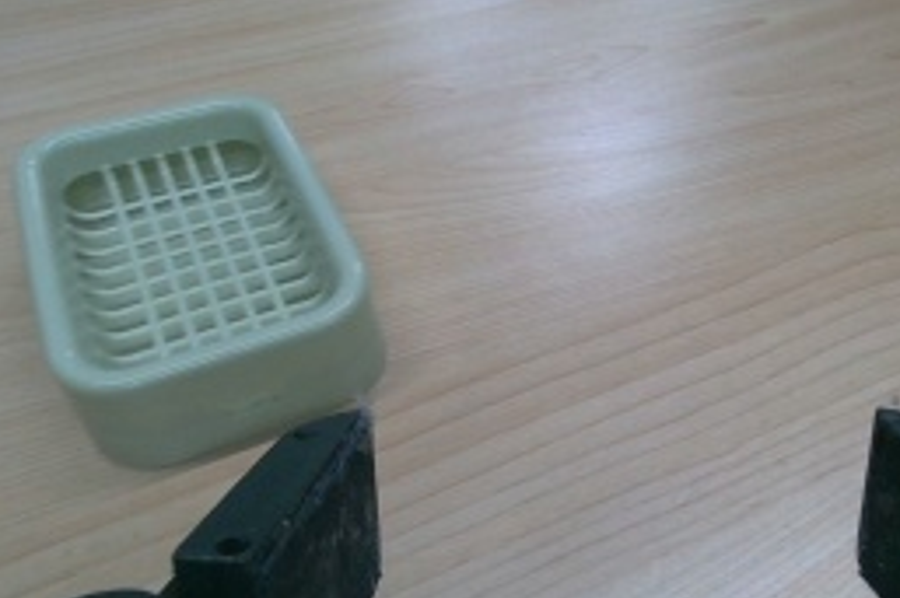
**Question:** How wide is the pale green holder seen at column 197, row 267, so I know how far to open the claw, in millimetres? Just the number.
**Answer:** 82

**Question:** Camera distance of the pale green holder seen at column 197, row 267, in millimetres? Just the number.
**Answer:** 232

